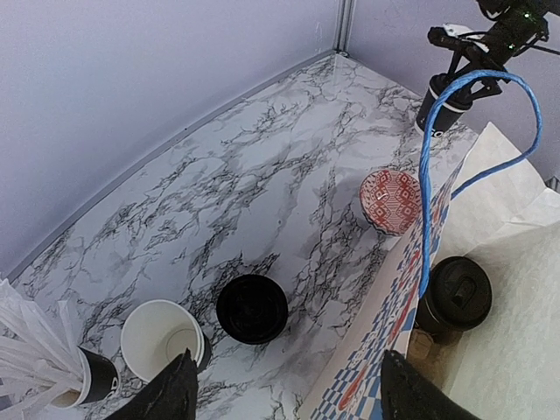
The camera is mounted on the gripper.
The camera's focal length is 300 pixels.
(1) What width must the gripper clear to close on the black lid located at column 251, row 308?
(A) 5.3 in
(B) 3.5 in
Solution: B
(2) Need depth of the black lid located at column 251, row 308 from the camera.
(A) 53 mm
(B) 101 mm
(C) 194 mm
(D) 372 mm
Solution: D
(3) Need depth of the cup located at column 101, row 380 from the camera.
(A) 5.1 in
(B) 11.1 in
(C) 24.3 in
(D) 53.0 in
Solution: B
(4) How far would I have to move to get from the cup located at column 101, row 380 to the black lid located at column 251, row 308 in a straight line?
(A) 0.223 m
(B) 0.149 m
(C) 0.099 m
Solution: A
